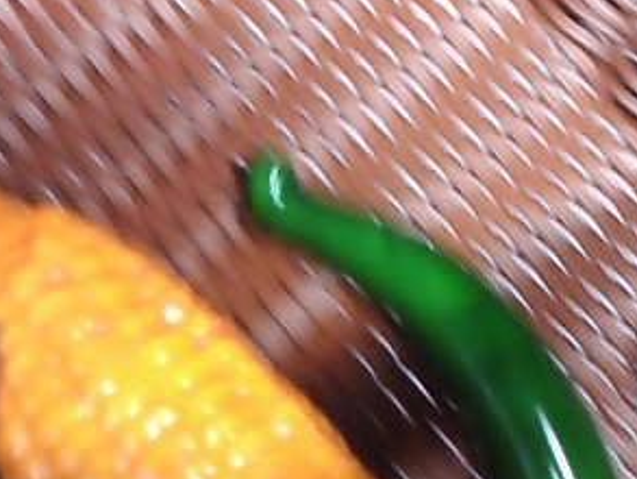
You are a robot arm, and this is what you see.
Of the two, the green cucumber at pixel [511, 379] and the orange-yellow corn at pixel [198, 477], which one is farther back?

the green cucumber

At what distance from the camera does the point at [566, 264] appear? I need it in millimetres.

201 millimeters

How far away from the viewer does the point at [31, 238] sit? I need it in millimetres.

150 millimeters

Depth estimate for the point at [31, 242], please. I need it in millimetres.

149 millimeters

